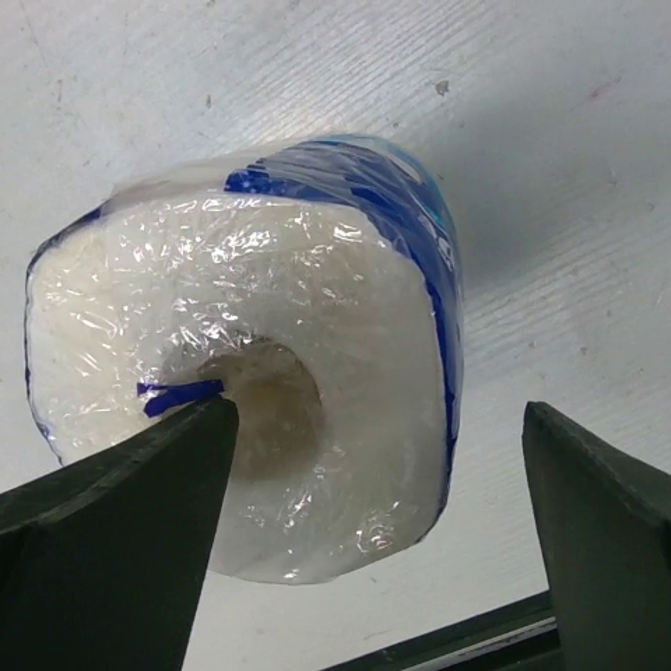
The distance from the fingertips to the plastic-wrapped blue-and-white roll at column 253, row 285 is 4.5 cm.
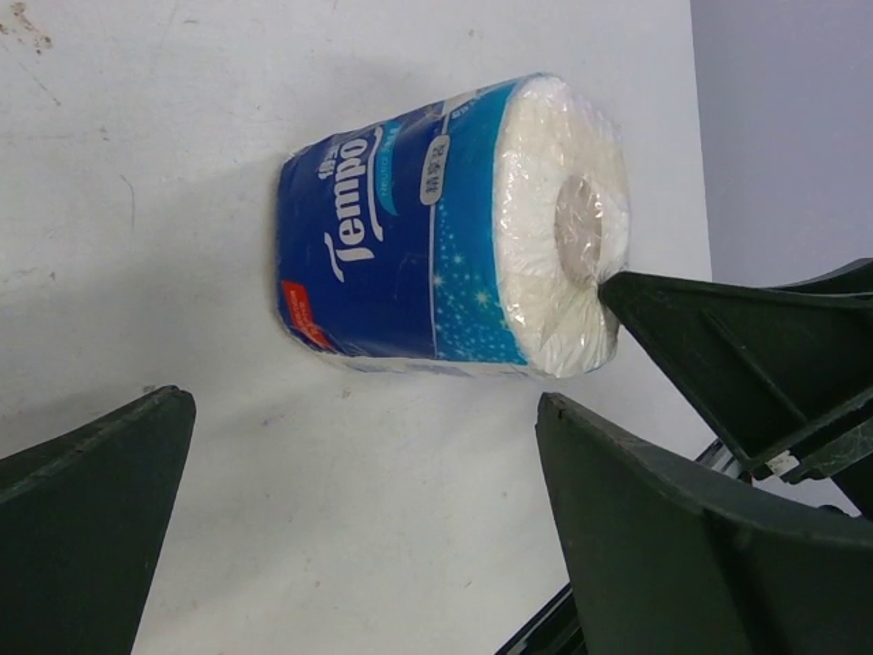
The distance from the fingertips to the plastic-wrapped blue-and-white roll is 6.7 cm.
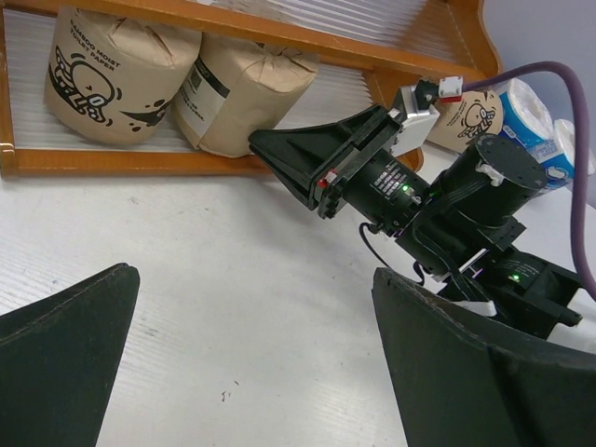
The distance from the fingertips to the roll at column 122, row 60 is 19.9 cm.
